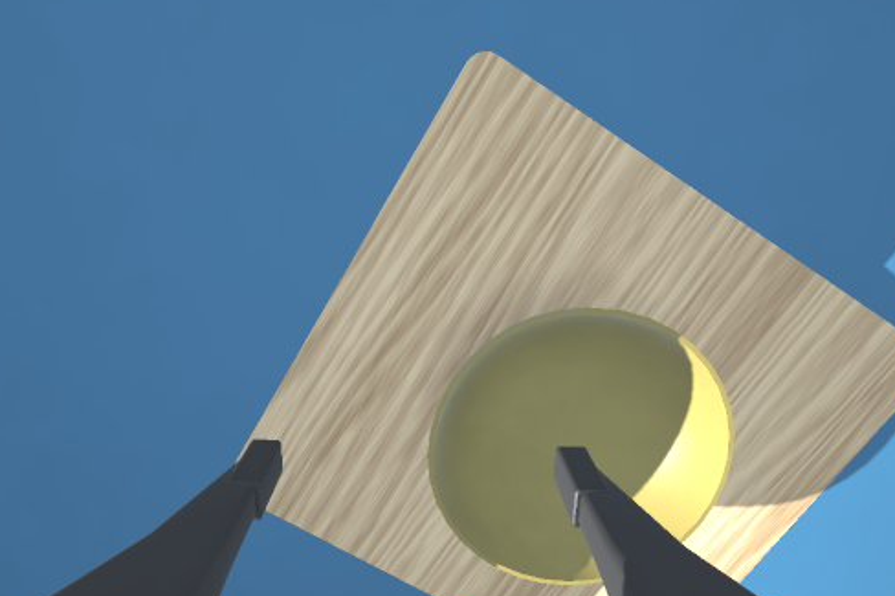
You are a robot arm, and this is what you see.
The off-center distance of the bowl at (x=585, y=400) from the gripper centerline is 109 mm right.
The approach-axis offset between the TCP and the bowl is 225 mm.
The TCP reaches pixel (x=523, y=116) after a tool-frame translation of 59 mm right, 103 mm up and 231 mm forward.
